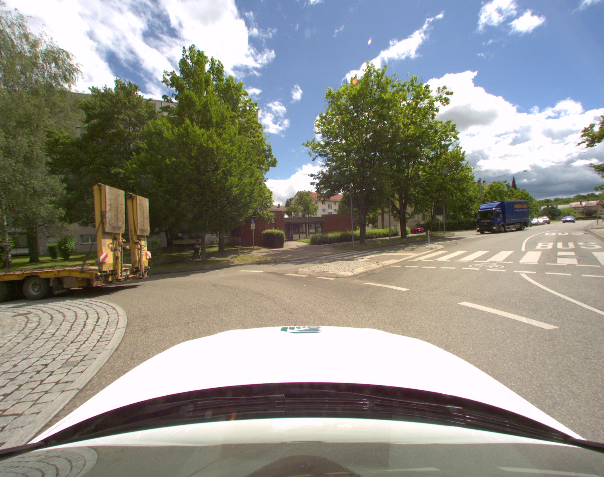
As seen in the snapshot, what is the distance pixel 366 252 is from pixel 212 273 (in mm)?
10571

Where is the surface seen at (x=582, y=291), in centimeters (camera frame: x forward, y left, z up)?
(541, -597, -111)

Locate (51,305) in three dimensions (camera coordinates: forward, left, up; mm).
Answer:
(6618, 6816, -1794)

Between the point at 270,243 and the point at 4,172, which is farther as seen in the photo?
the point at 270,243

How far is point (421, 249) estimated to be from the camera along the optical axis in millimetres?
16533

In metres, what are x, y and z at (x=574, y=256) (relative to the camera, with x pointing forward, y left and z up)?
(9.89, -10.61, -0.69)

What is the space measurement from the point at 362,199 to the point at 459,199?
36.4m

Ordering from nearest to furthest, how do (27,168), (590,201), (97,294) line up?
(97,294), (27,168), (590,201)

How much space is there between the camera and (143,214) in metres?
9.33

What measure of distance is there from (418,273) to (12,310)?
11.6 meters

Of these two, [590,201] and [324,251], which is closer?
[324,251]

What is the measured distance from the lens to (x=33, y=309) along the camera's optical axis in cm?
622

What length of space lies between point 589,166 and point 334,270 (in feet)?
131

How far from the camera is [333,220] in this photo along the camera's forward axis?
36.9 metres

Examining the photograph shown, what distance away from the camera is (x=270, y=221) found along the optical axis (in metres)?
25.6

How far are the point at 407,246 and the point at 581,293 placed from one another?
1542cm

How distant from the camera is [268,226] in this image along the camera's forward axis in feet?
98.0

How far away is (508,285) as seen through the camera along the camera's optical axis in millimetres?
6227

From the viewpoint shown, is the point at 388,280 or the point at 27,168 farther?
the point at 27,168

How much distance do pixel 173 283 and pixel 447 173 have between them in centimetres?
2924

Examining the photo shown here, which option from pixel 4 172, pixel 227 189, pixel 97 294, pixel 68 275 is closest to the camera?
pixel 68 275

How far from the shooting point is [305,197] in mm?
59539

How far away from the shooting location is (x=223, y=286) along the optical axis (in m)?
8.31
